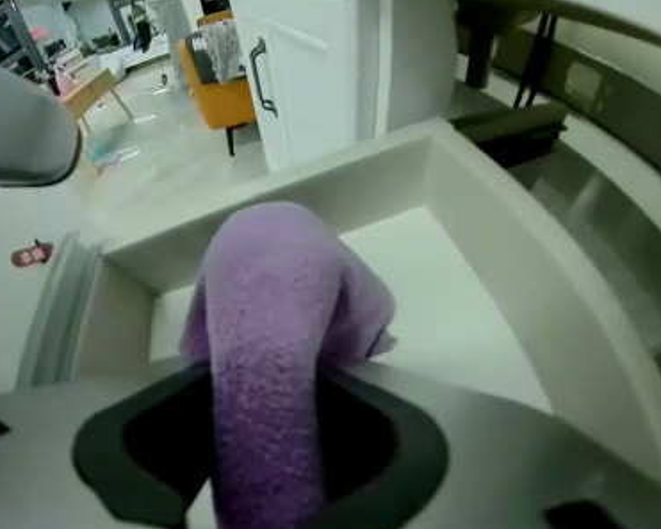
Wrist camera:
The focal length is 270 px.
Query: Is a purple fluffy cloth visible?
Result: Yes
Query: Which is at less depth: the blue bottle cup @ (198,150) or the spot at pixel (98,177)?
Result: I can't answer that: there isn't a blue bottle cup in the photo.
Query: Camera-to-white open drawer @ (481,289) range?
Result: It's 0.148 m away.
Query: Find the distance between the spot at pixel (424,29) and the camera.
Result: Estimated at 0.104 m.
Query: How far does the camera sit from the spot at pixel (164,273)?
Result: It's roughly 0.155 m from the lens.
